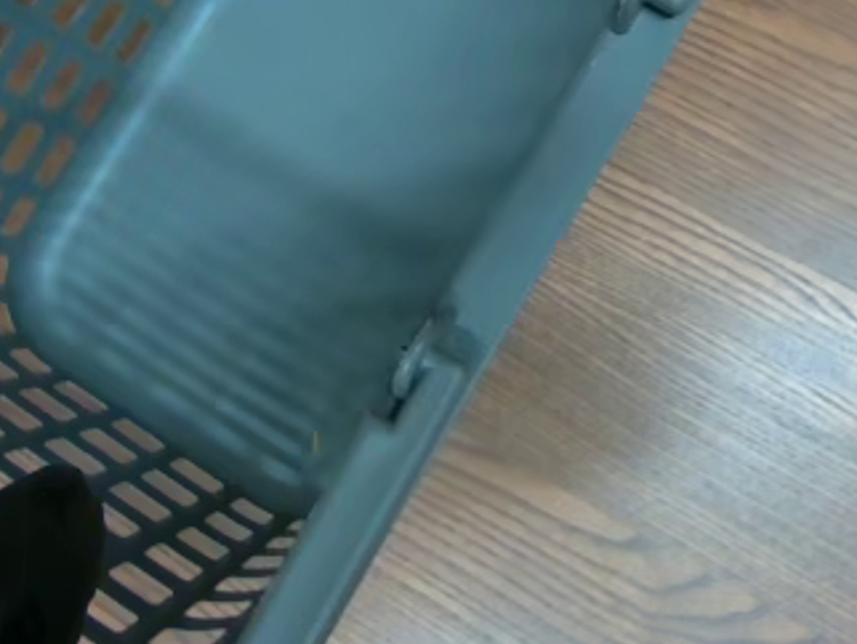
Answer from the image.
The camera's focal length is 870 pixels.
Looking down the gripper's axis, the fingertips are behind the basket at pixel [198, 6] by 40.0 cm.
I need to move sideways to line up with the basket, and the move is 19.8 cm to the left.
